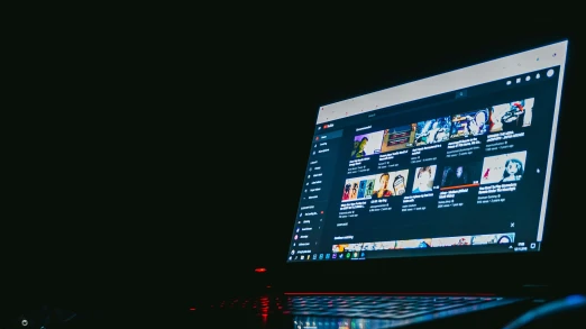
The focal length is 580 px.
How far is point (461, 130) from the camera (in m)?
0.761
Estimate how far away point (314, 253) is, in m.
0.857
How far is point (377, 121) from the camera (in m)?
0.857
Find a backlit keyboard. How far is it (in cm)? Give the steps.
Position in the image: (356, 305)
Edge pixels: (214, 305), (502, 299)
Apparent size = sqrt((502 - 214)^2 + (305 - 299)^2) = 288 px
True size ≈ 30.5 cm
Distance from the camera = focal length * true size / apparent size = 580 * 30.5 / 288 = 61.4 cm
